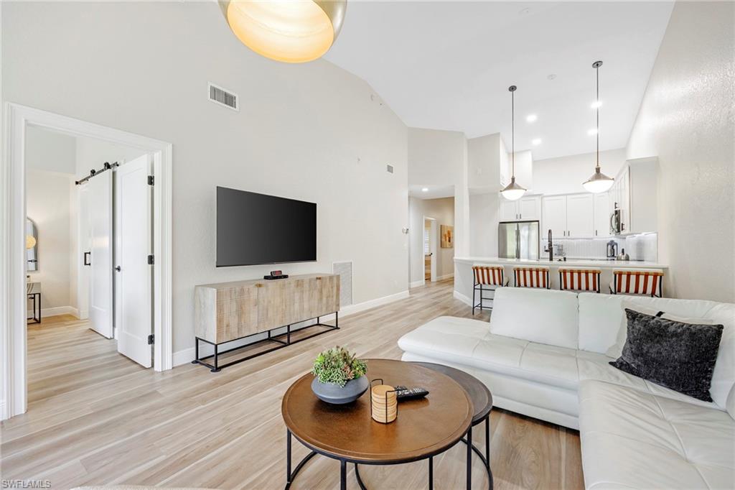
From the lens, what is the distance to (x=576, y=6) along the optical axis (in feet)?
10.9

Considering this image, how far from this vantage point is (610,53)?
4.00 metres

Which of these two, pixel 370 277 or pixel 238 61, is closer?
pixel 238 61

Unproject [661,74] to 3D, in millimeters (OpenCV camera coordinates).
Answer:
(3515, -2038, 3662)

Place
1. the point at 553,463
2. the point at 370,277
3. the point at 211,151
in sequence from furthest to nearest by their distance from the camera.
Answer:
1. the point at 370,277
2. the point at 211,151
3. the point at 553,463

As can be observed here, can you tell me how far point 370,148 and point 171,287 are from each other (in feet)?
13.2

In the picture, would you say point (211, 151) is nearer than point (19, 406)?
No

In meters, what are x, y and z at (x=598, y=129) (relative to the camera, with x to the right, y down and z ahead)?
(4.69, -2.34, 6.23)

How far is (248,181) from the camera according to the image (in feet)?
12.0

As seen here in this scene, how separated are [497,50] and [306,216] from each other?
133 inches

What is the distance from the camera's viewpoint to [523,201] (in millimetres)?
7812

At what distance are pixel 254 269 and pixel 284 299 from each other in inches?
22.4

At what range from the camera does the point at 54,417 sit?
6.98ft

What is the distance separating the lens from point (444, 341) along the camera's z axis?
2.41m

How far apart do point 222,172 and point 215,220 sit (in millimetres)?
544

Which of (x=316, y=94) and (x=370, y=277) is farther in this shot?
(x=370, y=277)

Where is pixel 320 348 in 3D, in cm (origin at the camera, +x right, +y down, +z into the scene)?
(-55, 120, 355)

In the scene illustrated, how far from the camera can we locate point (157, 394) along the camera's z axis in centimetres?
247

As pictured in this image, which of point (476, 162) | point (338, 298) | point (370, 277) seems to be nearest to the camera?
point (338, 298)

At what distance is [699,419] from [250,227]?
3.63 m

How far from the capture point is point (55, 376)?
274 cm

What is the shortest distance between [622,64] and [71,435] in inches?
272

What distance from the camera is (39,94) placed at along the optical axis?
2.23 m
